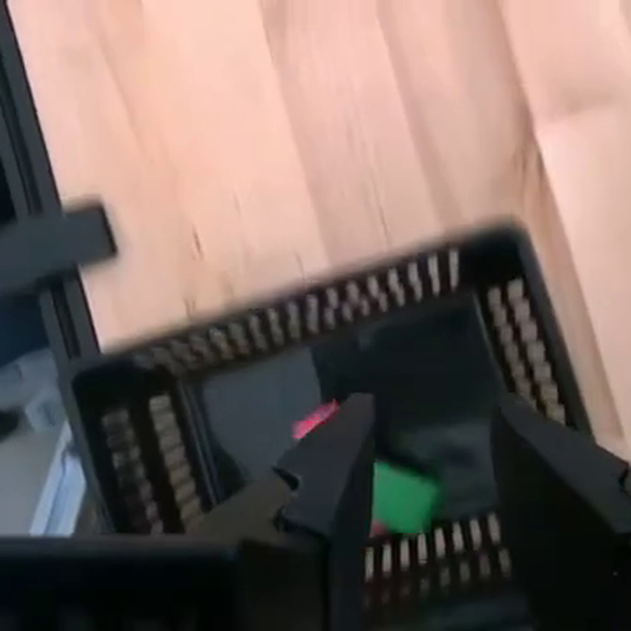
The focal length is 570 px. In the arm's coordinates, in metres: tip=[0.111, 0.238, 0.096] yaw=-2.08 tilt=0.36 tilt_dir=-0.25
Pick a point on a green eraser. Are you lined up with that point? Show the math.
Green eraser: at (407, 496)
Spot straight below the gripper: (440, 365)
Offset right in the picture ~ -0.013 m
Offset up in the picture ~ -0.047 m
Picture right, in the arm's axes = (cos(yaw), sin(yaw)) = (cos(-2.08), sin(-2.08)) = (-0.487, -0.873)
Picture up, in the arm's axes = (-sin(yaw), cos(yaw)) = (0.873, -0.487)
Move = offset right * picture right + offset up * picture up = -0.013 * (-0.487, -0.873) + (-0.047) * (0.873, -0.487) = (-0.035, 0.034) m
Target = tip + move = (0.111, 0.238) + (-0.035, 0.034) = (0.076, 0.272) m
Length of the move = sqrt((-0.035)**2 + 0.034**2) = 0.049 m
Lined up (within 0.02 m)? 0.049 >= 0.02, so no
